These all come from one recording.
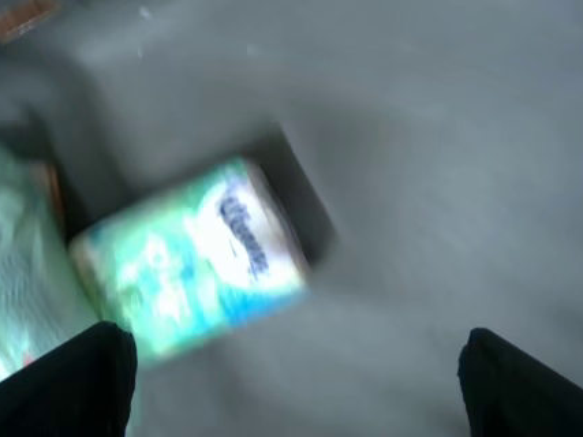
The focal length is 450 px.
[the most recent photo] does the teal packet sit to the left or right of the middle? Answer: left
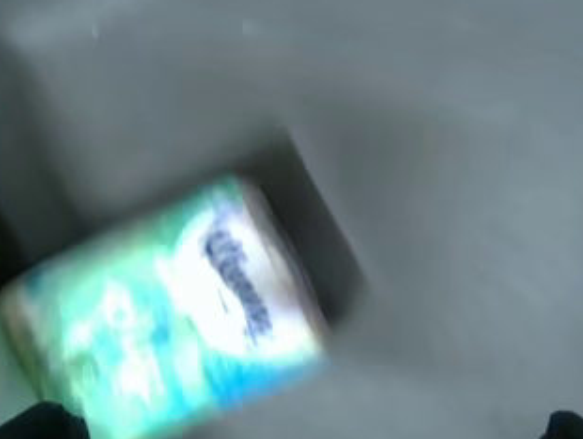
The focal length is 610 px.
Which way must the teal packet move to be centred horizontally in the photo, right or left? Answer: right
